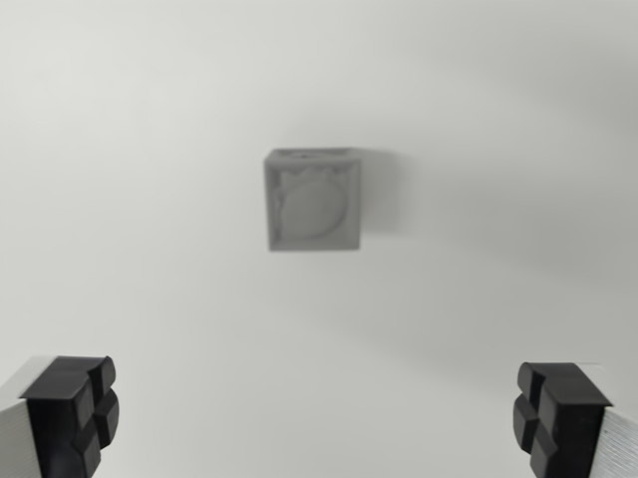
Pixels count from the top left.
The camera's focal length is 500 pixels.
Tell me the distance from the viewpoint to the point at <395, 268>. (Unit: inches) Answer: around 13.6 inches
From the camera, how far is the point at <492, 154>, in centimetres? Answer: around 32.4 centimetres
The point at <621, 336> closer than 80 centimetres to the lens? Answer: yes
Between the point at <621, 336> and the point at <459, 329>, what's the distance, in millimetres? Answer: around 115 millimetres
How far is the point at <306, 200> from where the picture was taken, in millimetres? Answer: around 283 millimetres
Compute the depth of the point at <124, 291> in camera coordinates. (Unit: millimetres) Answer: around 348 millimetres
